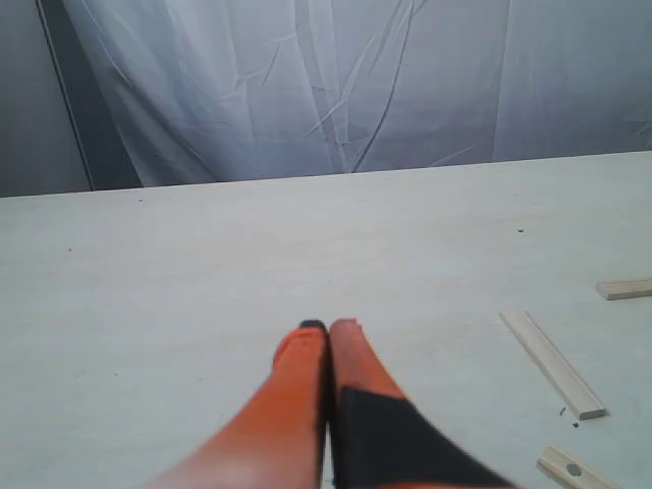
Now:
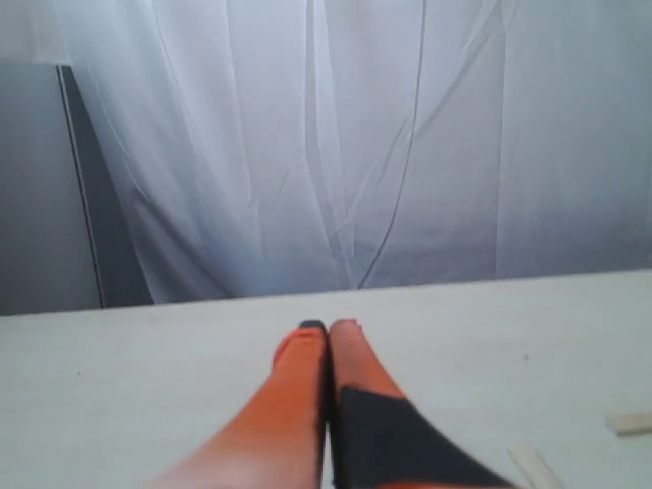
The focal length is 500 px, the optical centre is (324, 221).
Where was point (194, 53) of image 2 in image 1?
out of view
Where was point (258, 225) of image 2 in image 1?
[247, 108]
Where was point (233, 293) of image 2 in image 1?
[222, 177]
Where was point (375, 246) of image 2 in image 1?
[370, 129]
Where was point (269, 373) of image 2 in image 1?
[262, 249]
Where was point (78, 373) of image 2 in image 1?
[70, 251]
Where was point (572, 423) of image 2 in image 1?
[562, 289]
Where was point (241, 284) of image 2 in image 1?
[230, 168]
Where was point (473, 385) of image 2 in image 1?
[466, 257]
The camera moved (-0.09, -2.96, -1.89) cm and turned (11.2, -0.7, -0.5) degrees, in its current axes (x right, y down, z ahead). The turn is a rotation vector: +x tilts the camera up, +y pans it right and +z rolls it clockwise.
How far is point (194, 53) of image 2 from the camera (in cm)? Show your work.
Same point in image 1: out of view, so can't triangulate
Estimated depth ≈ 77.7 cm
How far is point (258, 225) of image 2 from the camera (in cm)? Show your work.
Same point in image 1: (247, 108)
Lens distortion: small
With the camera's turn undone = (247, 108) rotated by (-11.2, 0.7, 0.5) degrees = (256, 207)
Parallax in y = 207 - 225 = -18 px
Pixels from centre = 207 - 221 = -14 px
Depth = (focal length · move down - pixels from centre · move ahead) / parallax = (500 · (-2.96) - (-14) · (-1.89)) / (-18) = (-1480 - 26.46) / (-18) = -1506.46 / (-18) = 83.7 cm
